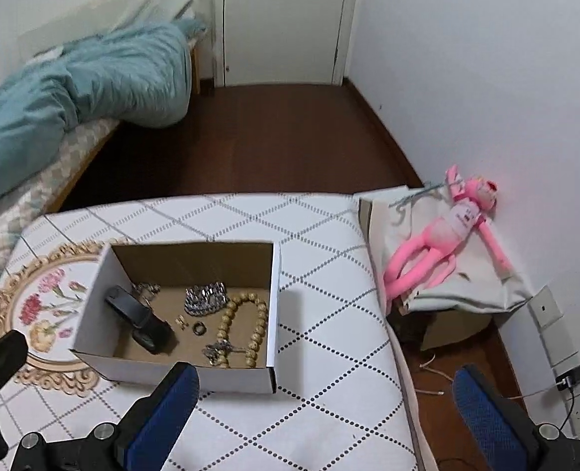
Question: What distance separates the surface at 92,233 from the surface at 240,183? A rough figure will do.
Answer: Roughly 84 centimetres.

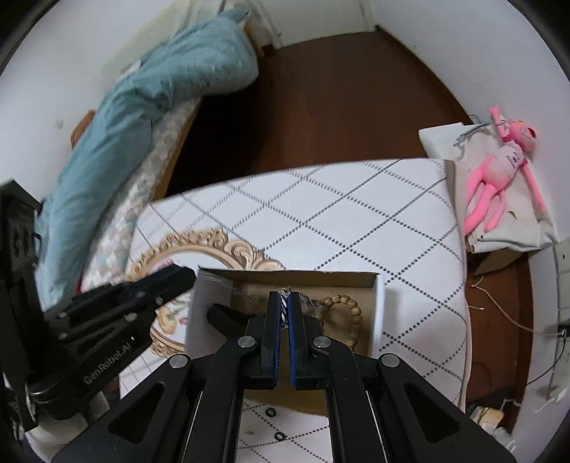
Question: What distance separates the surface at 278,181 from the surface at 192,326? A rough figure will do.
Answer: Roughly 22 centimetres.

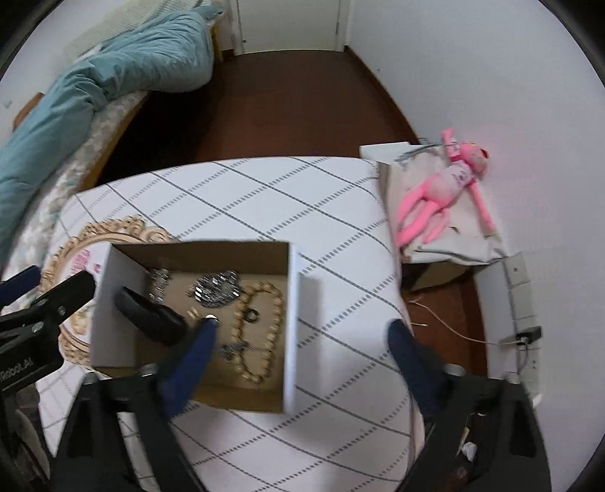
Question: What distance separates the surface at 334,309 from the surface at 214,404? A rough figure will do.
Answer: Roughly 14 centimetres.

